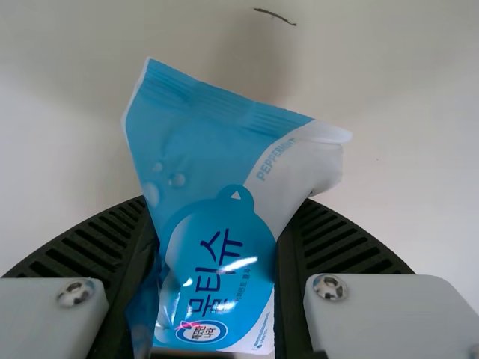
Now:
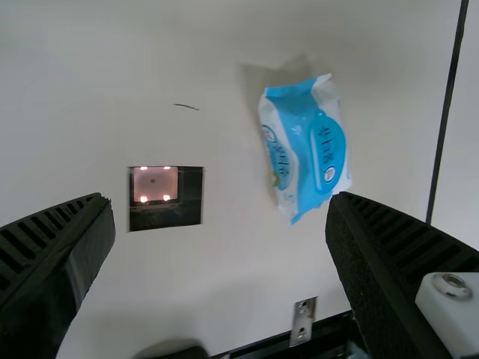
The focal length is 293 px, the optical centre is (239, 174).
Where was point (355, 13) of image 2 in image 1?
out of view
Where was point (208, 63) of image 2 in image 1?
out of view
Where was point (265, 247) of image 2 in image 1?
hidden
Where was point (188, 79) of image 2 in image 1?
out of view
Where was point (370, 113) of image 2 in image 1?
out of view
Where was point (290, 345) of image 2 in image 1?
out of view
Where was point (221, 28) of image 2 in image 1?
out of view
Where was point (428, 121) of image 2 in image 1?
out of view
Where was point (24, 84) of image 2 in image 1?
out of view
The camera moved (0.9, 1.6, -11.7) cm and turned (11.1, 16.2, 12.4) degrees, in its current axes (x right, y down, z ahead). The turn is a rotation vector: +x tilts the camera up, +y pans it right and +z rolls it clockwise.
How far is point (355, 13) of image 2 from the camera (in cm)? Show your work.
Match in image 1: out of view, so can't triangulate
Depth by eye: about 34.3 cm
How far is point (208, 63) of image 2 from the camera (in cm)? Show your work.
Match in image 1: out of view, so can't triangulate
Depth by eye: about 27.5 cm
